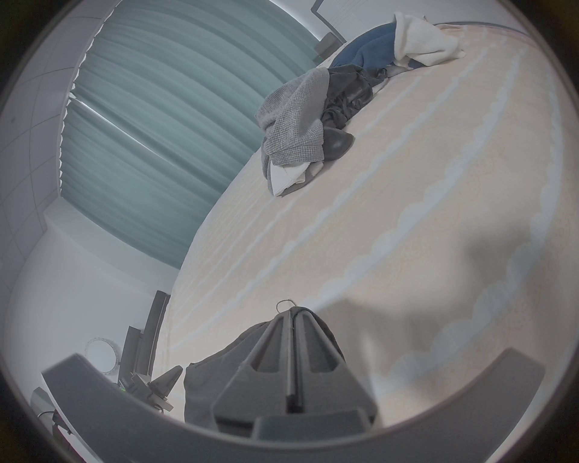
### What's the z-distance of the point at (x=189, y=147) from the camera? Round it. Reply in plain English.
47 in from the camera.

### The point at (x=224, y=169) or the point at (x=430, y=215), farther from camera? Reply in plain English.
The point at (x=224, y=169) sits farther back.

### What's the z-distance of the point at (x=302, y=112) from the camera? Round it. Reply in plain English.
The point at (x=302, y=112) sits about 7 in away.

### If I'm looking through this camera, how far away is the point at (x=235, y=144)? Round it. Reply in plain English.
I'd say 50 in.

